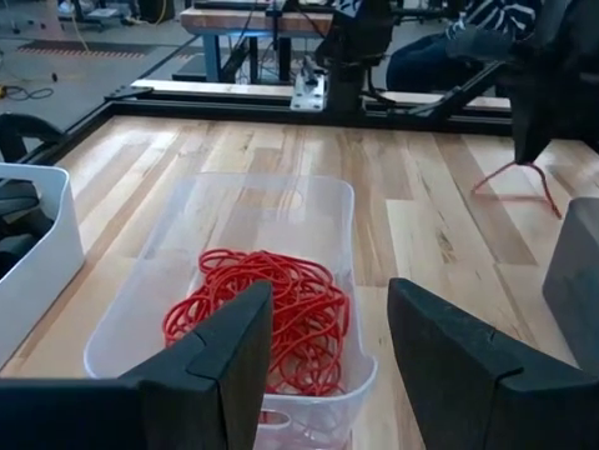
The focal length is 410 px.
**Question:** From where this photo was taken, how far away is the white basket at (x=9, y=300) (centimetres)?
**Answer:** Measured from the camera, the white basket at (x=9, y=300) is 26.3 cm away.

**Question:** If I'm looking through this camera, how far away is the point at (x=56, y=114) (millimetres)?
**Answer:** The point at (x=56, y=114) lies at roughly 3004 mm from the camera.

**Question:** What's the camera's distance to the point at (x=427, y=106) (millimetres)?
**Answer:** Measured from the camera, the point at (x=427, y=106) is 611 mm away.

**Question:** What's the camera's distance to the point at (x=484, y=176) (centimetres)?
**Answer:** In this image, the depth of the point at (x=484, y=176) is roughly 50.3 cm.

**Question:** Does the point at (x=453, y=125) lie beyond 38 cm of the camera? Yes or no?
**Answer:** Yes

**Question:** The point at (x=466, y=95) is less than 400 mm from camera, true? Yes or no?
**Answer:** No

